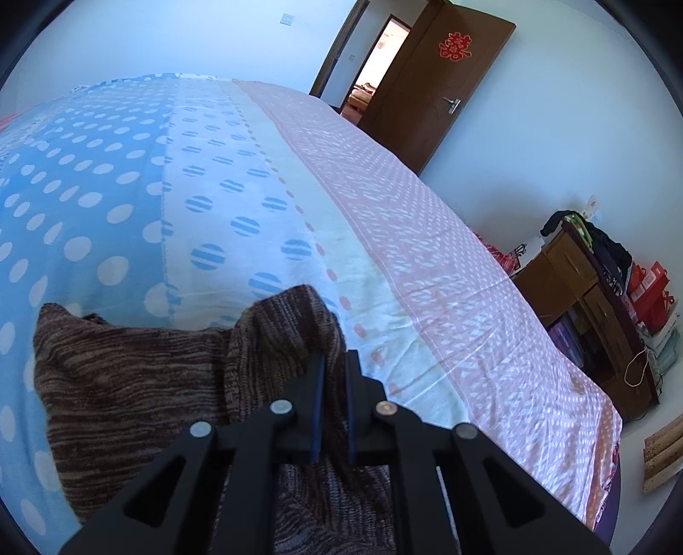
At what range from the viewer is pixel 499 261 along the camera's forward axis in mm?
1451

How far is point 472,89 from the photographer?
4.488ft

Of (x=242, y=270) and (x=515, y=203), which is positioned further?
(x=515, y=203)

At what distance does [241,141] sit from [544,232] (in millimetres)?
1355

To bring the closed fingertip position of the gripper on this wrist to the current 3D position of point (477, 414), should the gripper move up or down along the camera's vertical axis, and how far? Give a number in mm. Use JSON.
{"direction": "down", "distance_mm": 95}

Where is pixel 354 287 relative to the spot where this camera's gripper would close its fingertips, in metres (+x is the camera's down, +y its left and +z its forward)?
(-0.038, -0.021, 0.136)

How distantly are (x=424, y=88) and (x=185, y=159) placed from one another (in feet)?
7.70

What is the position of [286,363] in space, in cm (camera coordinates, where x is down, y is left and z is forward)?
(4.2, 2.7, 14.5)

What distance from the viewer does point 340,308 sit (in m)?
0.24

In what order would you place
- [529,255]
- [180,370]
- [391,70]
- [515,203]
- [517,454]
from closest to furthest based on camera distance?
1. [180,370]
2. [517,454]
3. [529,255]
4. [515,203]
5. [391,70]

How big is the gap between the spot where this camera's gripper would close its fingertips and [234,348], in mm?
61

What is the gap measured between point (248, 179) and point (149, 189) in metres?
0.13

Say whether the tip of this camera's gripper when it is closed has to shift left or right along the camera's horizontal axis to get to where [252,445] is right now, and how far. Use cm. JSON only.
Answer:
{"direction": "left", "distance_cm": 2.1}

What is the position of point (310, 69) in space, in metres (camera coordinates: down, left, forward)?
(-1.744, 0.182, 1.506)

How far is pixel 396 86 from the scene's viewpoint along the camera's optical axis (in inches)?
74.14

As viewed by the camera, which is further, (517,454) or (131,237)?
(517,454)

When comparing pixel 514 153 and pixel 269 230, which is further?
pixel 514 153

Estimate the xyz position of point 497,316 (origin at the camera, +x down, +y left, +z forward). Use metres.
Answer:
(0.040, -0.256, 0.349)

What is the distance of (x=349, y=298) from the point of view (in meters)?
0.26

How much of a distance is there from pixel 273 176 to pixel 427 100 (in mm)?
2211

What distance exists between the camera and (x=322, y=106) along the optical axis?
0.78m

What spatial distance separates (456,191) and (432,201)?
165.0cm

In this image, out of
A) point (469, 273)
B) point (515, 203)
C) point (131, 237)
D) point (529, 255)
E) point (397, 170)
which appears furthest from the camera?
point (515, 203)

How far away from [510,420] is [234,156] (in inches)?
20.27

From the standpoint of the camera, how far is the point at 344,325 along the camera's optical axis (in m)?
0.23

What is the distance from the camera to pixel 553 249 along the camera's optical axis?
36.43 inches

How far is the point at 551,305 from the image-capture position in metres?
0.98
